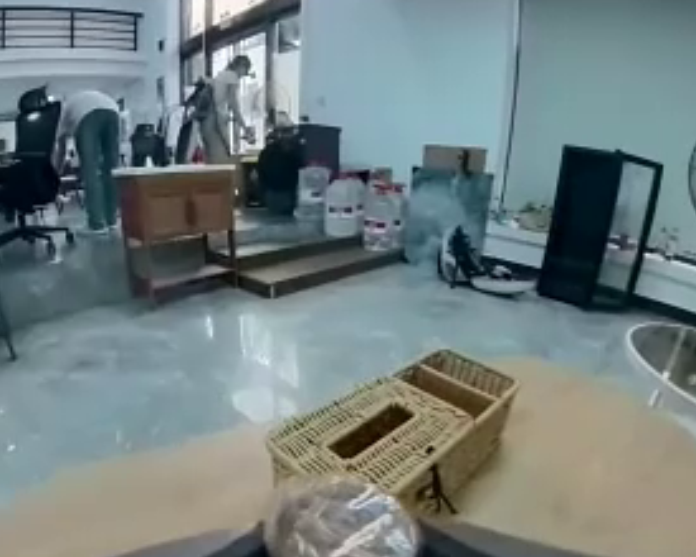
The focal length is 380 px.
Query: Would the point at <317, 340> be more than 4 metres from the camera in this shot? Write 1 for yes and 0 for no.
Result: 0
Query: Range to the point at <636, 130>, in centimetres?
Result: Maybe 265.4 centimetres.
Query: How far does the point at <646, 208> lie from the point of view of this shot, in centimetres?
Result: The depth is 232.9 centimetres.
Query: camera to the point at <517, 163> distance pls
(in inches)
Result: It's 131.6 inches away.
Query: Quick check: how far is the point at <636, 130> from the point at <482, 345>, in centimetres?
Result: The distance is about 241.2 centimetres.
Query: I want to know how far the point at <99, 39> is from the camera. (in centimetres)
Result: It's roughly 661.7 centimetres from the lens.
